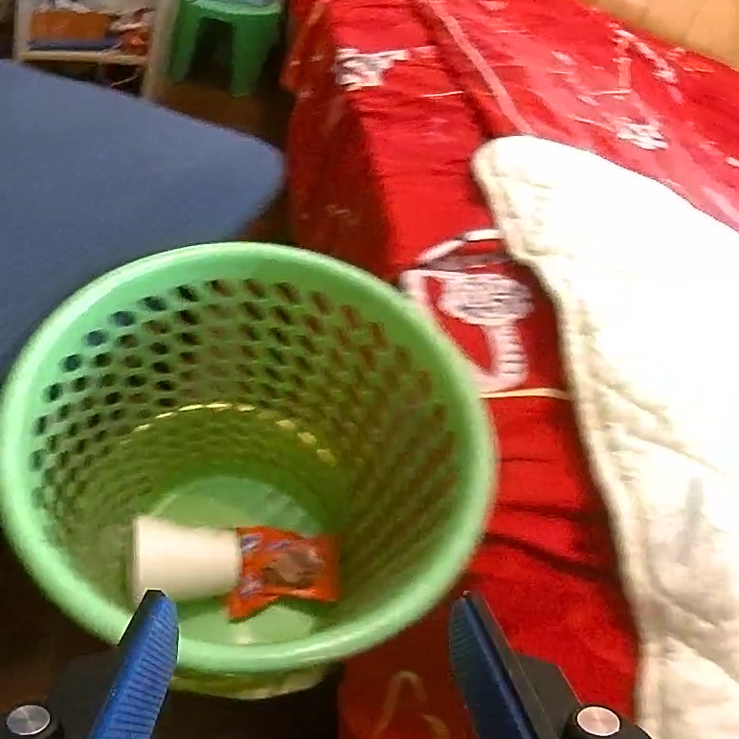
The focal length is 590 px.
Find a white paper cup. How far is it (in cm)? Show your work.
Location: (190, 564)
Edges: (131, 559), (240, 559)
Size in the image = 240 - 131 = 109 px
Physical size ≈ 8.6 cm
Distance = focal length * physical size / size in the image = 590 * 8.6 / 109 = 46.6 cm
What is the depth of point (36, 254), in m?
0.344
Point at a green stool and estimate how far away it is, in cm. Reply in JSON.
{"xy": [254, 24], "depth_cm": 125.3}
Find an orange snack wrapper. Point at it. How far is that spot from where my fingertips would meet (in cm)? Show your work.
Where the fingertips would meet: at (313, 608), depth ≈ 13.1 cm
Orange snack wrapper: at (280, 564), depth ≈ 48.2 cm
Forward = object depth - fingertip depth = 48.2 - 13.1 = 35.1 cm
Right of the fingertips ≈ -2.7 cm
Down from the fingertips ≈ 5.5 cm
Distance = sqrt(forward^2 + right^2 + down^2) = sqrt(35.1^2 + (-2.7)^2 + 5.5^2) = 35.6 cm
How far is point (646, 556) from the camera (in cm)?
24.7
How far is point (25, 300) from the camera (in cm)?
32.1
